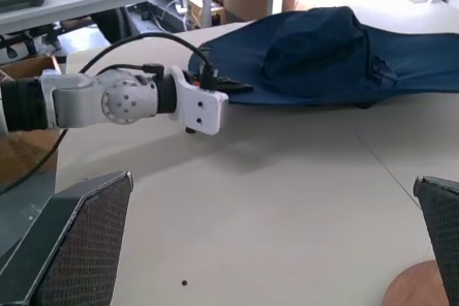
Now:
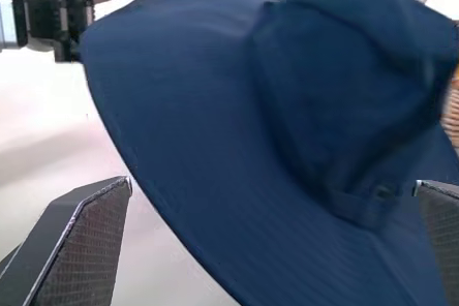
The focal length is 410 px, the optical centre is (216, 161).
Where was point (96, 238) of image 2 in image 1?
on the gripper
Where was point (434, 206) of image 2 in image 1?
on the gripper
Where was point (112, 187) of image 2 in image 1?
on the gripper
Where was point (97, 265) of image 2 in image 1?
on the gripper
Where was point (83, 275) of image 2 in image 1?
on the gripper
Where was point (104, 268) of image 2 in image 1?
on the gripper
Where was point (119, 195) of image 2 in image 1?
on the gripper
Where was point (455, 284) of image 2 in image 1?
on the gripper
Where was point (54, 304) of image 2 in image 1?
on the gripper
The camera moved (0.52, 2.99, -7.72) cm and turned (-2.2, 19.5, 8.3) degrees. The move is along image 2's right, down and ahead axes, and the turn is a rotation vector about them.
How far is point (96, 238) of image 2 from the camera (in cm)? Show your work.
Same point in image 1: it moves with the camera, so can't triangulate
Depth ~ 8.0 cm
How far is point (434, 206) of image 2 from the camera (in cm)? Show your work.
Same point in image 1: it moves with the camera, so can't triangulate
Depth ~ 9.4 cm
